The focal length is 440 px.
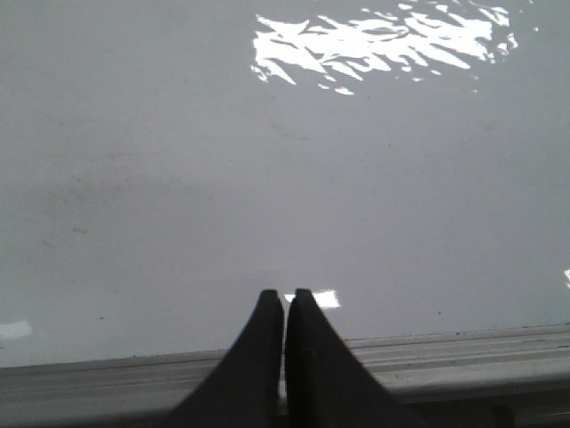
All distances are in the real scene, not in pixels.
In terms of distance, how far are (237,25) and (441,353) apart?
151 mm

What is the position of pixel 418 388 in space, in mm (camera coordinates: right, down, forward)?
(46, 67, 155)

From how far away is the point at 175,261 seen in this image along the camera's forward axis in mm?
167

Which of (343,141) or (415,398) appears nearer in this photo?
(415,398)

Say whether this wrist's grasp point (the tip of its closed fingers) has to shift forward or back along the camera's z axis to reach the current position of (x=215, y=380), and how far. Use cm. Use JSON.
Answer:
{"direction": "back", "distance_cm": 4.3}

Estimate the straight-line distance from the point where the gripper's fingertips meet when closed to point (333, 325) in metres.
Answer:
0.056

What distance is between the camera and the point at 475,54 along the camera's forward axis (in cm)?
18.8

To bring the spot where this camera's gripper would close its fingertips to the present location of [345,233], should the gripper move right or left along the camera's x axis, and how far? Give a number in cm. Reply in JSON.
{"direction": "right", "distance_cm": 2.4}

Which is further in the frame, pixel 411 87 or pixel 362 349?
pixel 411 87

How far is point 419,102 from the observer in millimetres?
182

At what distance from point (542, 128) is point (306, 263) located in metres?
0.114

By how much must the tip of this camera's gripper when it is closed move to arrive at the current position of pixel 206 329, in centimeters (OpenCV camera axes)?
(-2.9, 1.6, 4.8)

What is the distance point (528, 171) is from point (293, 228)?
100mm

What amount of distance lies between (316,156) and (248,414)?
0.405 feet

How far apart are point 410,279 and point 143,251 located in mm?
103

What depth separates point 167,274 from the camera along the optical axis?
0.544 ft

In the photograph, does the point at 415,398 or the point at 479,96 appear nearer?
the point at 415,398

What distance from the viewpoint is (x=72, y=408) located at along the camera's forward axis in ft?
0.477

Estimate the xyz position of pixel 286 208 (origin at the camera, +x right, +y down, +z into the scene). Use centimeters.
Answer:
(0.0, 0.5, 17.2)

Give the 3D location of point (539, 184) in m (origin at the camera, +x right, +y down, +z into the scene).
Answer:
(0.104, -0.005, 0.182)

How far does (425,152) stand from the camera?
0.180 m

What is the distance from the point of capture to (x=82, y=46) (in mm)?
176

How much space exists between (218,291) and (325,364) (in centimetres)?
9.4

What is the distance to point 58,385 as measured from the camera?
5.97 inches

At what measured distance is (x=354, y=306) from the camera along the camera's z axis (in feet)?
0.554
